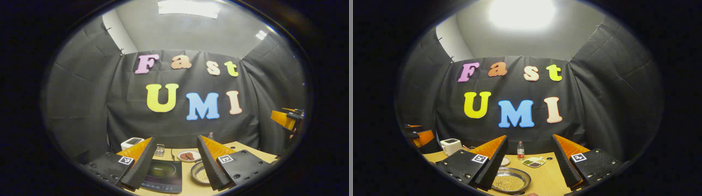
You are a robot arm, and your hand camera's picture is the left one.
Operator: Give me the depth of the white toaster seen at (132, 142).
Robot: Around 54.4 cm
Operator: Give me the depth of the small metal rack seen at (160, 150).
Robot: Around 64.4 cm
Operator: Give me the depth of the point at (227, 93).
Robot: Around 89.6 cm
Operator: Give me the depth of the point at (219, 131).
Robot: Around 80.2 cm
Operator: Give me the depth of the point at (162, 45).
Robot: Around 212.2 cm
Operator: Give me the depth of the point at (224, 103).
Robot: Around 87.1 cm
